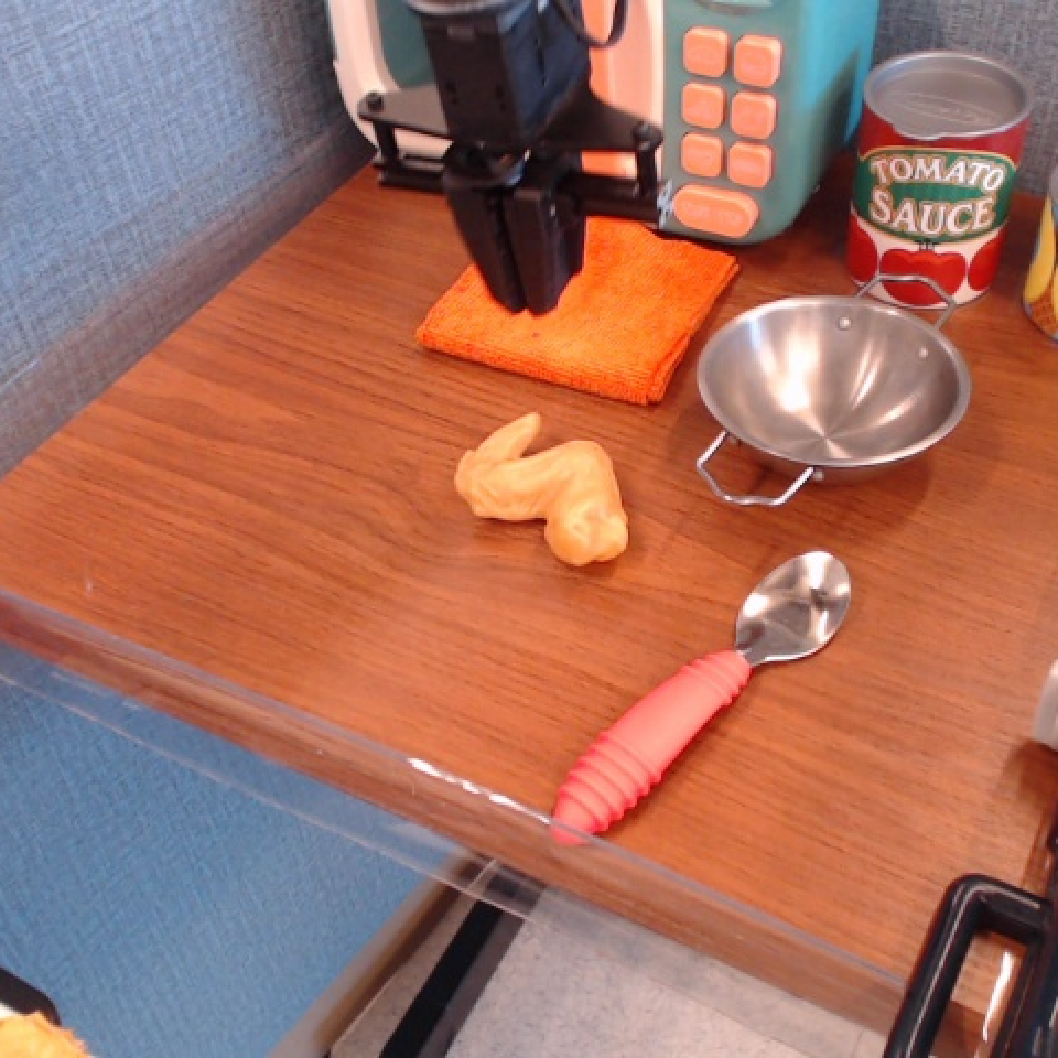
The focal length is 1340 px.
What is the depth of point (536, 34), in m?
0.385
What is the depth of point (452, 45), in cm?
37.9
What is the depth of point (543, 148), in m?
0.394
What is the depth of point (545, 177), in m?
0.406
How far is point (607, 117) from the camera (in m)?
0.398
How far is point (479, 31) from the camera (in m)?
0.372
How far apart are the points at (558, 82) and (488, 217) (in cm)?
4.7
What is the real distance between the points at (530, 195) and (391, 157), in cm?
5.8
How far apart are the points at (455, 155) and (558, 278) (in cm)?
4.9
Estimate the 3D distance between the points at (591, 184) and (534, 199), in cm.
1.8
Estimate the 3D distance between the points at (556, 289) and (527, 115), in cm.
6.0
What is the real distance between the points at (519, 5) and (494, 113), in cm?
3.5
